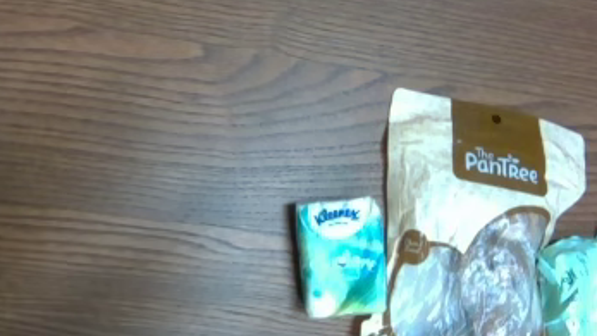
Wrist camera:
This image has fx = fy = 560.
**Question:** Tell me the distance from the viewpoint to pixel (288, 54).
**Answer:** 40.0 centimetres

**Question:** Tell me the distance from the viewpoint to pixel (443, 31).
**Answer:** 43.2 centimetres

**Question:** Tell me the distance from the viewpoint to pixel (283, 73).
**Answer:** 39.8 centimetres

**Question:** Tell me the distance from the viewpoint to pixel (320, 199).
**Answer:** 39.6 centimetres

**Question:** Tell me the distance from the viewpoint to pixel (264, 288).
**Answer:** 38.0 centimetres

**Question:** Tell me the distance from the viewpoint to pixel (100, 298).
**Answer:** 35.1 centimetres

